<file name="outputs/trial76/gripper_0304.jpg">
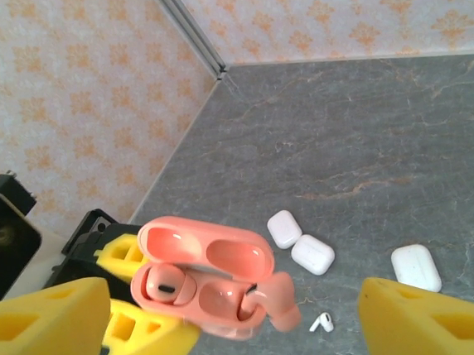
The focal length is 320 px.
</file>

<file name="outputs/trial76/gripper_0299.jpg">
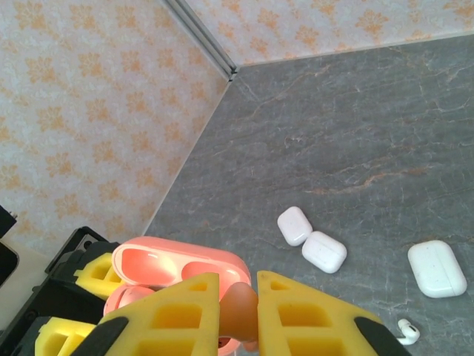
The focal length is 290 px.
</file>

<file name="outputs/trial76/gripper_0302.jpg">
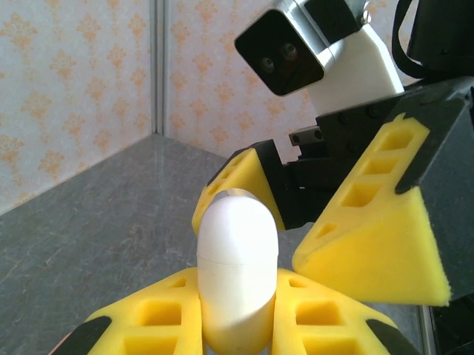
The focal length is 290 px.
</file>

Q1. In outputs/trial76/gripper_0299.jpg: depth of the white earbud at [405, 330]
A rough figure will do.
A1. approx. 31 cm

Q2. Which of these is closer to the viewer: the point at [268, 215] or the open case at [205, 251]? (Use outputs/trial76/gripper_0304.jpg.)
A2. the open case at [205, 251]

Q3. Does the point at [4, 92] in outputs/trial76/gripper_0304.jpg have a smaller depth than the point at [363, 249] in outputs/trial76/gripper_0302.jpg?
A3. nope

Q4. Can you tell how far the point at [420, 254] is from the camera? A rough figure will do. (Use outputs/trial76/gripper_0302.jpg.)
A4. approx. 7 cm

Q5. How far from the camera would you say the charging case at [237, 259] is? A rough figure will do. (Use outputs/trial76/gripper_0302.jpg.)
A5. approx. 7 cm

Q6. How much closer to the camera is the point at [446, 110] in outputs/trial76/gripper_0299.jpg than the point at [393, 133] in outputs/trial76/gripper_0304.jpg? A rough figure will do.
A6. 11 cm

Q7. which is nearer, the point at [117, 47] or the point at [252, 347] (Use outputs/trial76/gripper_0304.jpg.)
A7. the point at [252, 347]

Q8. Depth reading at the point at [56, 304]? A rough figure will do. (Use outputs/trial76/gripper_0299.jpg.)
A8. approx. 16 cm

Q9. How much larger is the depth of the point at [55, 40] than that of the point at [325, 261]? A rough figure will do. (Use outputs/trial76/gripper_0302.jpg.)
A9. approx. 45 cm

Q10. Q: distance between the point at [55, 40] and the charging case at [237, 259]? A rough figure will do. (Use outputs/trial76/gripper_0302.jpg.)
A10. approx. 63 cm

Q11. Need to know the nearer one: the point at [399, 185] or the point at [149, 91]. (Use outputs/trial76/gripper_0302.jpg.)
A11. the point at [399, 185]

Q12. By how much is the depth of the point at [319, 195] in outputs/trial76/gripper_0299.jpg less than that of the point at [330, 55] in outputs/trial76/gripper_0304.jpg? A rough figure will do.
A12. 23 cm

